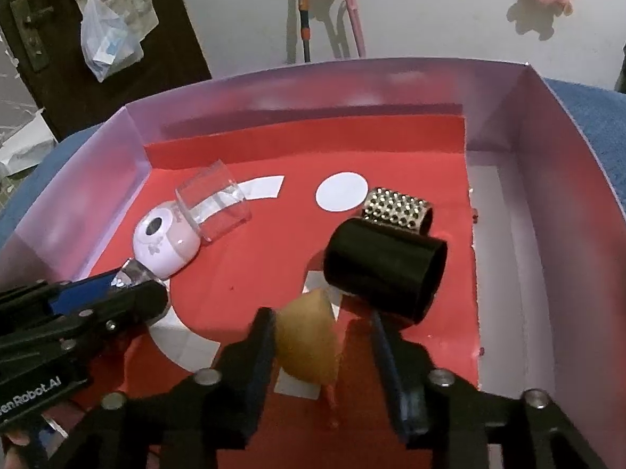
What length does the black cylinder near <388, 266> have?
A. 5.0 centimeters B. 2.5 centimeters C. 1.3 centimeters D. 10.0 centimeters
A
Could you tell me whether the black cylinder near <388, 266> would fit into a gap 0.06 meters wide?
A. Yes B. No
A
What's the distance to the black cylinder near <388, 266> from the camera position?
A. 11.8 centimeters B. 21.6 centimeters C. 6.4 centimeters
A
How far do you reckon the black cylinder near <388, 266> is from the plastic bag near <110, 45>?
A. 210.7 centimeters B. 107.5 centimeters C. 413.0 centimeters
B
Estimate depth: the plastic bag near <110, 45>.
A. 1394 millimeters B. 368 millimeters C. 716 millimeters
C
